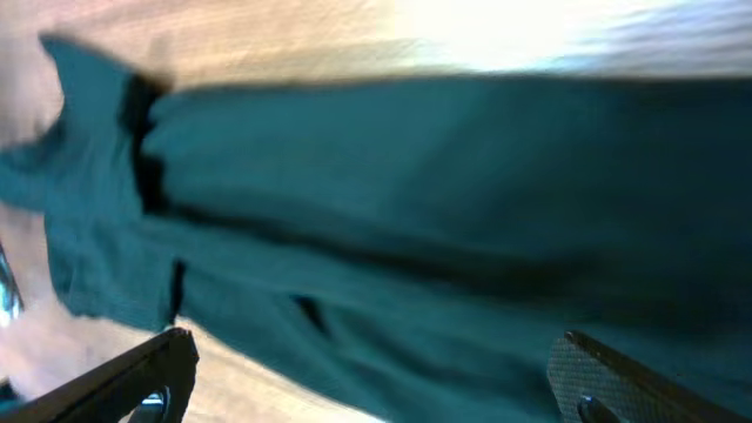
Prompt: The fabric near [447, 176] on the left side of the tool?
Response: No.

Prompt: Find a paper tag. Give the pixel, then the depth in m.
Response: This image doesn't seem to have a paper tag in it.

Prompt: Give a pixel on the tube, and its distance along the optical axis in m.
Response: No tube in view, so I can't say.

